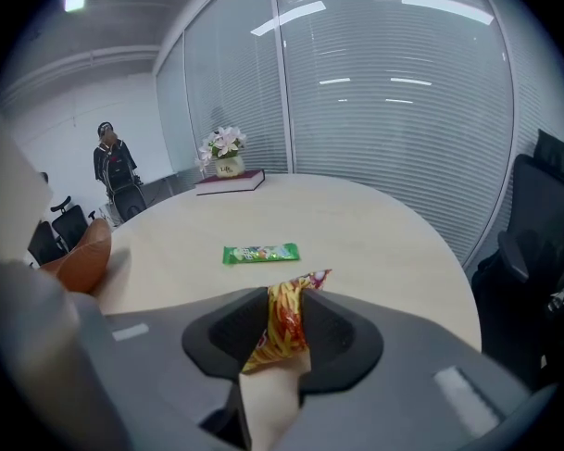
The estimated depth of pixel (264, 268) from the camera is 18 cm.
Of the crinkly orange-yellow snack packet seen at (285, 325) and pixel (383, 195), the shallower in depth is the crinkly orange-yellow snack packet seen at (285, 325).
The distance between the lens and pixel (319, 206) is 32 cm.
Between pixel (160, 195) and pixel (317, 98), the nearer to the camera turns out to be pixel (317, 98).
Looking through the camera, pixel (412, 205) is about 47 cm away.
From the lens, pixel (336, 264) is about 17 cm away.
